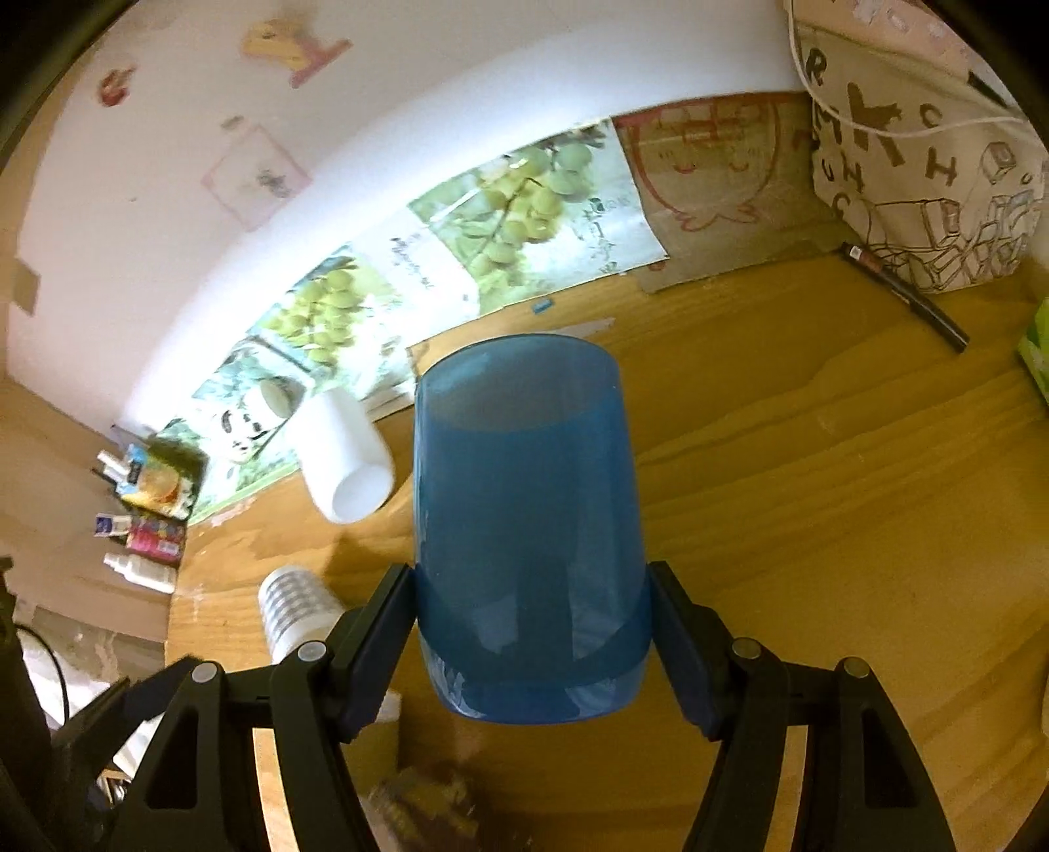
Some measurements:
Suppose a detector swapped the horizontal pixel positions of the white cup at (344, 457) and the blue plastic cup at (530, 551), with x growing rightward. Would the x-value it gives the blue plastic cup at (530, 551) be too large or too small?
too small
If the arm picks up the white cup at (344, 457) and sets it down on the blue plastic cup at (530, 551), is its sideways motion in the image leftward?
no
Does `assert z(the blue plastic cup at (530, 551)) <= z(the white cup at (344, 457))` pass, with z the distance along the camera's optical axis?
yes
